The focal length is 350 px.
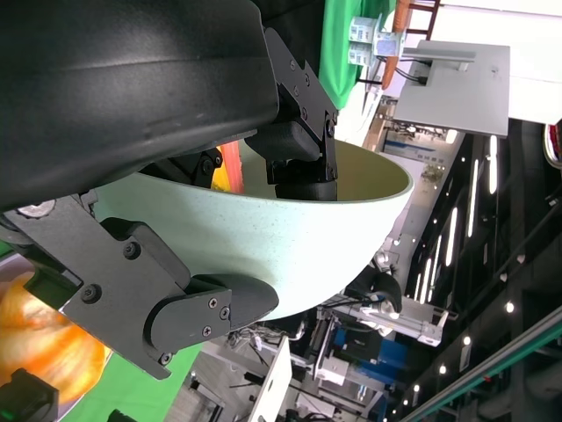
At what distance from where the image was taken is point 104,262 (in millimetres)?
78

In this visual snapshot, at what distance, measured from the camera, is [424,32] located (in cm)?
97.2

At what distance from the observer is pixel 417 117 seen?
114.5 cm

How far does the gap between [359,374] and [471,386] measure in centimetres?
214.3

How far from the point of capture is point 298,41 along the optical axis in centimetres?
79.1

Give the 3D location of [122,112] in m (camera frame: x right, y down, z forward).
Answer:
(-0.029, -0.018, 0.060)

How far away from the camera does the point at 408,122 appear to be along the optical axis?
1.15 m

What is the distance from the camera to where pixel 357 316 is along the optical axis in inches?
102.40

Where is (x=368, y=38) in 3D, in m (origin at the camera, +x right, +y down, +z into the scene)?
(0.190, -0.404, 0.791)

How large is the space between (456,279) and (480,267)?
447 mm

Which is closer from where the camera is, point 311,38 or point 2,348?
point 2,348

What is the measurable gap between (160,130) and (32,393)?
0.691 feet

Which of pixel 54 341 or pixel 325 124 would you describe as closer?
pixel 325 124

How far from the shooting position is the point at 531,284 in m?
4.48

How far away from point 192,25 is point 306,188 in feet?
0.31

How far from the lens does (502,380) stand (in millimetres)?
4860

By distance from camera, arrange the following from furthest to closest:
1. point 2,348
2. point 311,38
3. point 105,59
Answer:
point 311,38
point 2,348
point 105,59

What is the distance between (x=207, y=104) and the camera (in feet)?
0.24

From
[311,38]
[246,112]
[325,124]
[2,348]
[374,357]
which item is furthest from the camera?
[374,357]

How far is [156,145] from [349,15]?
81.7 centimetres

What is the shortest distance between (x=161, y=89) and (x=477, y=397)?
675.0 cm

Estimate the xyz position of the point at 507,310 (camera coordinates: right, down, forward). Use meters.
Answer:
(3.178, 1.425, 4.886)

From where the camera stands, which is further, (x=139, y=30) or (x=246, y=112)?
(x=246, y=112)
